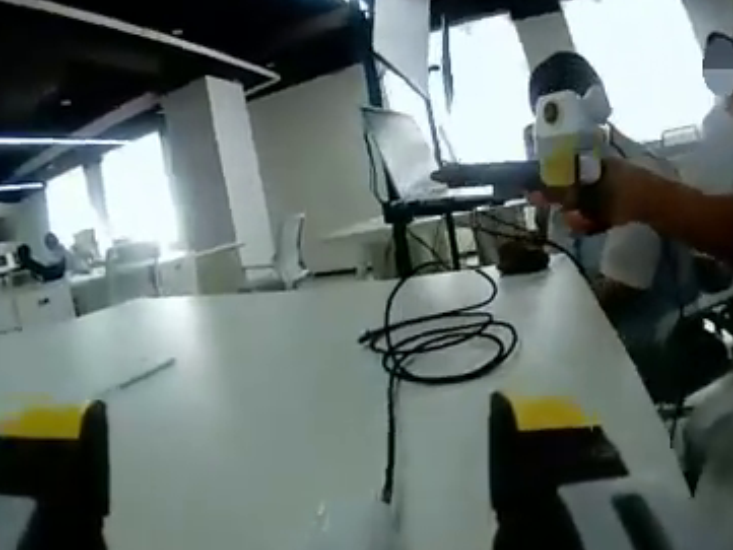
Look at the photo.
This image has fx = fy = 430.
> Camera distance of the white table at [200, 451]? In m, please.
around 0.328m
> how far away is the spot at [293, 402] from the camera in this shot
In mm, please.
around 414mm
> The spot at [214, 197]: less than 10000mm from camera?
yes
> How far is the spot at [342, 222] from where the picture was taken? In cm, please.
around 555.1cm
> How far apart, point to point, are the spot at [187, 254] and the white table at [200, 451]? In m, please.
around 3.313m
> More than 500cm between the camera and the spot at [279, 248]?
no
